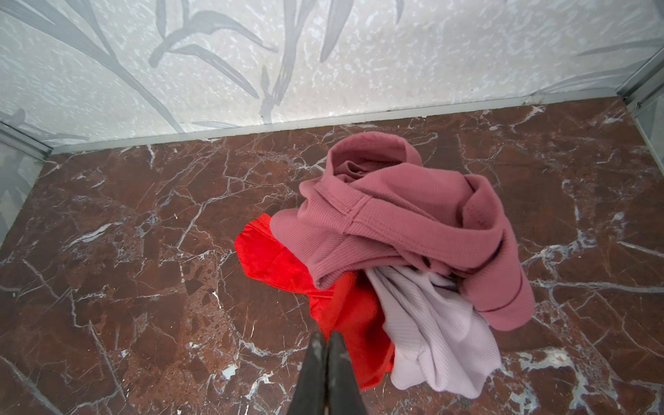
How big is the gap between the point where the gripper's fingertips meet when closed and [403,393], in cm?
24.3

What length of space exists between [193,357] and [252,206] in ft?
0.714

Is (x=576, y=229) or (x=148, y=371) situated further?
(x=148, y=371)

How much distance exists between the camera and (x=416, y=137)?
1.258 ft

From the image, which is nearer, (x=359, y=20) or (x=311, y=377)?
(x=311, y=377)

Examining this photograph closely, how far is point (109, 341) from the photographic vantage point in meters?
0.356

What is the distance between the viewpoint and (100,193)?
0.474 m

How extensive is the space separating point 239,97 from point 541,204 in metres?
0.498

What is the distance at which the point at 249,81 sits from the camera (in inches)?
15.82

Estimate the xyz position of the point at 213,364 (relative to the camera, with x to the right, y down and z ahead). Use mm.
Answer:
(-148, 197, 317)

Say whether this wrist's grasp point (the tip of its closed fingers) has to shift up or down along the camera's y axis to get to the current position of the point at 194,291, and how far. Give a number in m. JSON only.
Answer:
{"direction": "down", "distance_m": 0.068}

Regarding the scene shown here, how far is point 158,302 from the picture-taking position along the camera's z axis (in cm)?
36.4

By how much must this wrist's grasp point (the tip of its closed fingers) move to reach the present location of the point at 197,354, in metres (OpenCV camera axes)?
(-0.173, 0.140, 0.231)

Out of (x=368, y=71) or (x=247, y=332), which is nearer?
(x=247, y=332)

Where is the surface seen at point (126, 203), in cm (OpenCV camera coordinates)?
(-38.1, -1.1, 45.2)

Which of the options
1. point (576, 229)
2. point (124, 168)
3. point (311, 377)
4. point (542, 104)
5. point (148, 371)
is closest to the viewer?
point (311, 377)

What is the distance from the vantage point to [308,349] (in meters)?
0.082

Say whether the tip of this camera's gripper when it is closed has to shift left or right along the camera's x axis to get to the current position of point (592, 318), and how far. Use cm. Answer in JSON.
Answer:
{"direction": "right", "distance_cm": 30.3}

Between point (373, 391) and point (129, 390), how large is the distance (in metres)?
0.336

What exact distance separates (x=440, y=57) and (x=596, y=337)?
0.376 m

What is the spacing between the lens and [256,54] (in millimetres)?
359

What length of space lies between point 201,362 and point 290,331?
0.429ft

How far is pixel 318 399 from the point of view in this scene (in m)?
0.062

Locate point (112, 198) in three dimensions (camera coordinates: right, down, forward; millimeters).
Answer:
(-417, -20, 463)

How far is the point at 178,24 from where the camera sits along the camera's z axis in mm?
327

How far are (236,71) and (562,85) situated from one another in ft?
1.735

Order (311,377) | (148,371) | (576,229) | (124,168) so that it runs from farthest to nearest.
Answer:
(124,168), (148,371), (576,229), (311,377)
